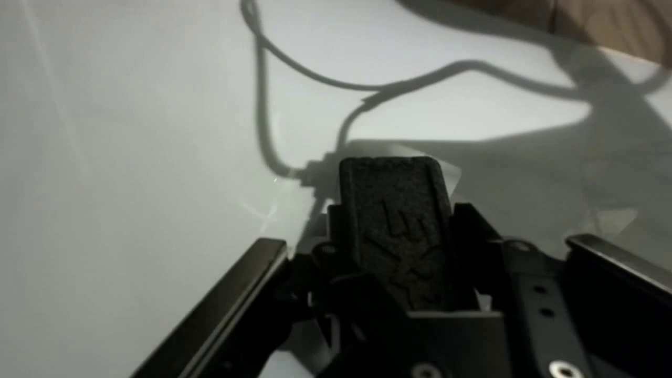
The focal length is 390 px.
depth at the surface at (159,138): 39cm
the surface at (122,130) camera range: 39cm
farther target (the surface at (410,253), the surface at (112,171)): The surface at (112,171)
